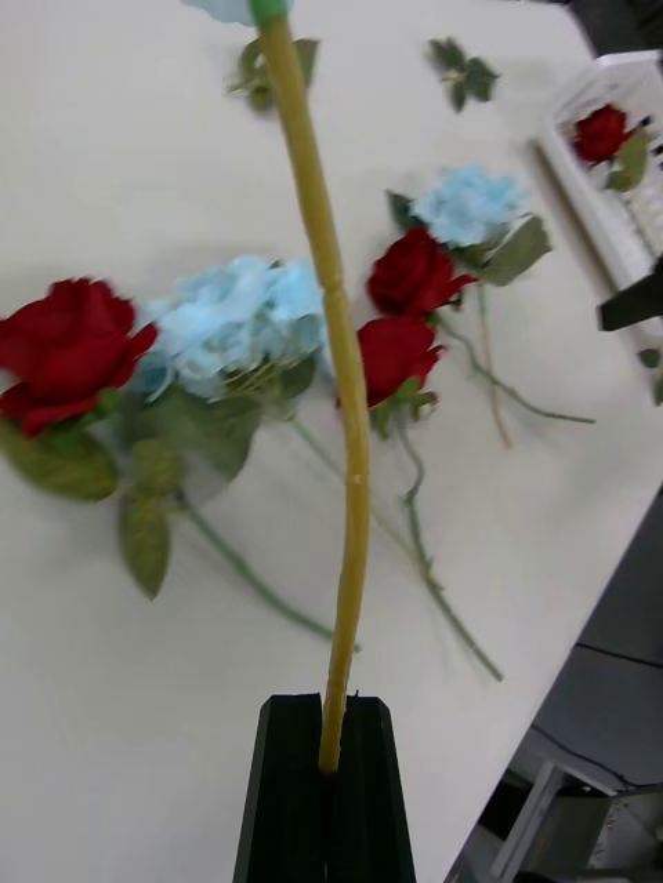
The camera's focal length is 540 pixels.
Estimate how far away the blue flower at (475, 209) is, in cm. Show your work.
True span ≈ 7.9 cm
Endpoints: (442, 175), (496, 231)
Span in the image = √((496 − 442)² + (231 − 175)²) = 78 px
Depth = focal length × true span ÷ span in the image = 540 × 7.9 ÷ 78 = 54.7 cm
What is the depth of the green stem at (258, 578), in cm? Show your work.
True span ≈ 13.5 cm
Endpoints: (178, 504), (319, 635)
Span in the image = √((319 − 178)² + (635 − 504)²) = 192 px
Depth = focal length × true span ÷ span in the image = 540 × 13.5 ÷ 192 = 38.0 cm
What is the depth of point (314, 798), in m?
0.085
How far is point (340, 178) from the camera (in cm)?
51.4
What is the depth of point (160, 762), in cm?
30.4
